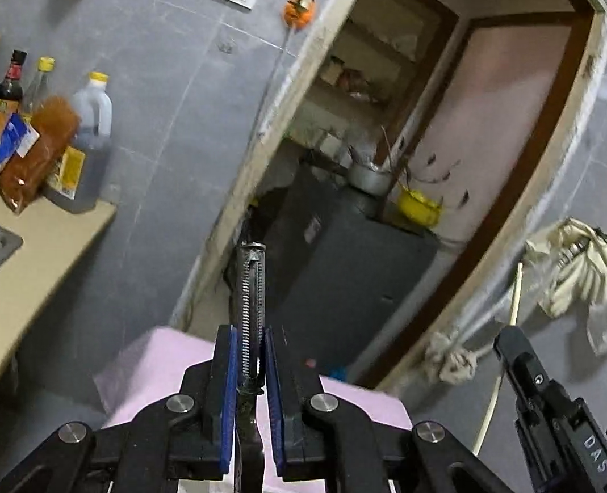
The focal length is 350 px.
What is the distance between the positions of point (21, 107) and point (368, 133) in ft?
6.112

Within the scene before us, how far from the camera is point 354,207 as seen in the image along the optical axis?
3.950 ft

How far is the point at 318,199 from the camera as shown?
1294 mm

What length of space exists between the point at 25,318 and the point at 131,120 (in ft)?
1.379

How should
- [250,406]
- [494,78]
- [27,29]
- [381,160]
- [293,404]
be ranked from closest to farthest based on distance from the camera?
1. [293,404]
2. [250,406]
3. [27,29]
4. [494,78]
5. [381,160]

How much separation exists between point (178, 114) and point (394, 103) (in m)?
1.667

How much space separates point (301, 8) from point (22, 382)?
1287mm

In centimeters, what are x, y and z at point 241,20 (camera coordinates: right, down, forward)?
(-9.6, -40.8, 52.9)

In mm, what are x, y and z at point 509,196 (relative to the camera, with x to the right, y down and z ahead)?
(620, -146, 906)

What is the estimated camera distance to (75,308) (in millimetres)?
735

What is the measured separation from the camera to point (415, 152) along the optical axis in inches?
70.98

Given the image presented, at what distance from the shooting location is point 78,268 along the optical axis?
27.14 inches

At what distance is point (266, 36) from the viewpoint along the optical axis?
553 mm

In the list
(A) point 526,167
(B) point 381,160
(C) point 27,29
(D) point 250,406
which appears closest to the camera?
(D) point 250,406

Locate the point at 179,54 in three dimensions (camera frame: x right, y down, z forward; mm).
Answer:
(-212, -351, 537)

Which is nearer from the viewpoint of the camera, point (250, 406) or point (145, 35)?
point (250, 406)

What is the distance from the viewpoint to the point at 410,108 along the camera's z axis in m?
1.864

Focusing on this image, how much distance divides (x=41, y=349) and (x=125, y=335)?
0.299 m

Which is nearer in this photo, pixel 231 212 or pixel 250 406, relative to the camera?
pixel 250 406

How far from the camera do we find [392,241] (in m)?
1.248

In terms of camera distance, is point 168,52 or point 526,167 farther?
point 526,167

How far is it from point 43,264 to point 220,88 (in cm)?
43.0

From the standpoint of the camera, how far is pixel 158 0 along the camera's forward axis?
0.478 metres
